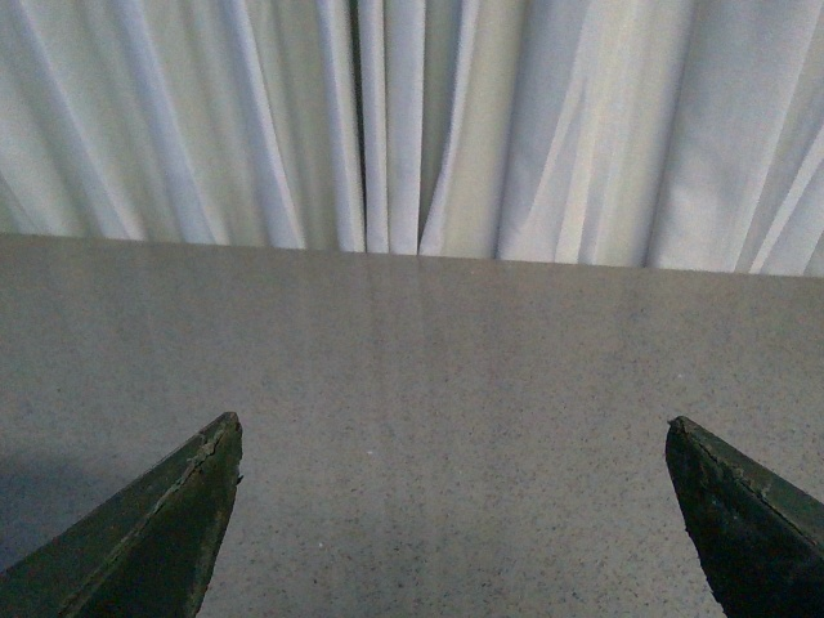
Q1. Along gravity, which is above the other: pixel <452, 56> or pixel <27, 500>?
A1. pixel <452, 56>

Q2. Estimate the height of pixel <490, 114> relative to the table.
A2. 19.1 cm

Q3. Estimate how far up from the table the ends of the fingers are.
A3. 23.0 cm

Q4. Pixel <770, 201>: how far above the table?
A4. 10.7 cm

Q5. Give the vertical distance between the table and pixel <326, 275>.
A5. 0.0 cm

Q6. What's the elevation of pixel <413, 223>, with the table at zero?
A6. 5.4 cm

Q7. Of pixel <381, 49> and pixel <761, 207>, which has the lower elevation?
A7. pixel <761, 207>

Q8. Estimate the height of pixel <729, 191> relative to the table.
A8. 11.7 cm

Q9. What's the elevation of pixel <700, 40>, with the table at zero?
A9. 26.5 cm

